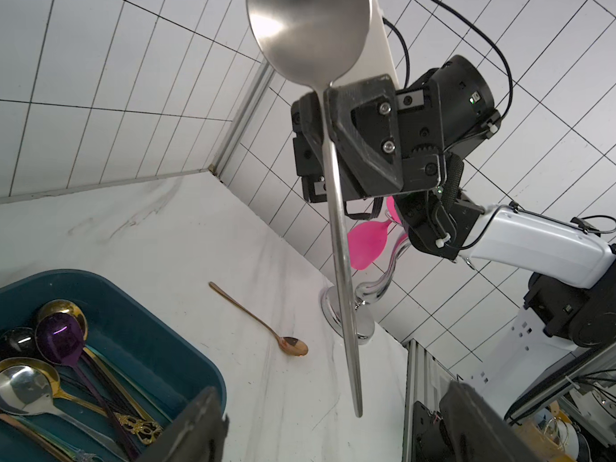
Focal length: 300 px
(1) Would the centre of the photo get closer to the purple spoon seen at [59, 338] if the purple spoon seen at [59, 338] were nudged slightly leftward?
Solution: no
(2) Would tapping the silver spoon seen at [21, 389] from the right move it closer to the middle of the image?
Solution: no
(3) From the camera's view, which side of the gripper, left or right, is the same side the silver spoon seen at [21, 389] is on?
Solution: left
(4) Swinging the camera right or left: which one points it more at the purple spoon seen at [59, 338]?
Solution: left
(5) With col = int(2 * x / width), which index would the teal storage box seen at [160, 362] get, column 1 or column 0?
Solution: column 0
